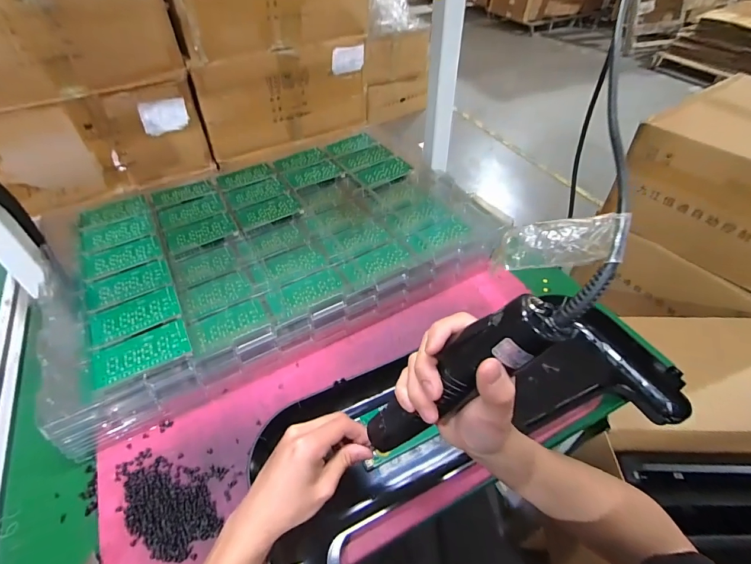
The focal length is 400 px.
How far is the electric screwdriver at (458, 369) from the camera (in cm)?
29.6
